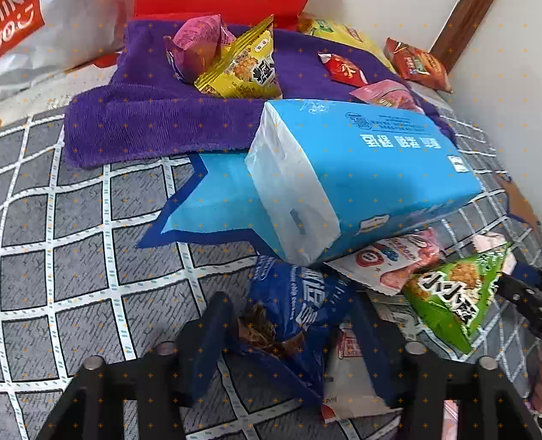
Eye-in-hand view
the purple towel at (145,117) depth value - 5 inches
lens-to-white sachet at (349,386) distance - 4 inches
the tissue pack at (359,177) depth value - 4 inches
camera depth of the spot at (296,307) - 4 inches
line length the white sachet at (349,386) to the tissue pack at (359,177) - 4 inches
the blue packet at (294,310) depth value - 4 inches
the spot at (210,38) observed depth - 7 inches
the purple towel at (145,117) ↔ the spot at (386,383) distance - 7 inches
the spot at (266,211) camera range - 6 inches
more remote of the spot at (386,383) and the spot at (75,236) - the spot at (75,236)
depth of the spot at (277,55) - 11 inches
